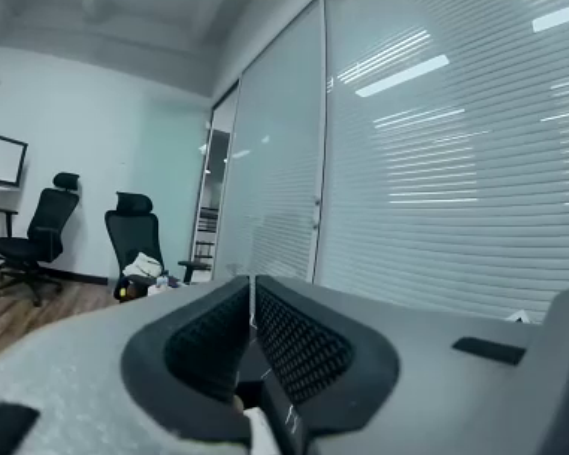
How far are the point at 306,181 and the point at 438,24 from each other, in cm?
About 80 centimeters apart.
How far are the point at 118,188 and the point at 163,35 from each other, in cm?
About 224 centimeters apart.
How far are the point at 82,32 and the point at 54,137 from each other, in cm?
About 151 centimeters apart.
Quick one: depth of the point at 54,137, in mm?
It's about 1564 millimeters away.
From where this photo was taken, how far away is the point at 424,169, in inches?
Depth: 24 inches.
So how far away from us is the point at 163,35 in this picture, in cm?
Its depth is about 203 centimeters.
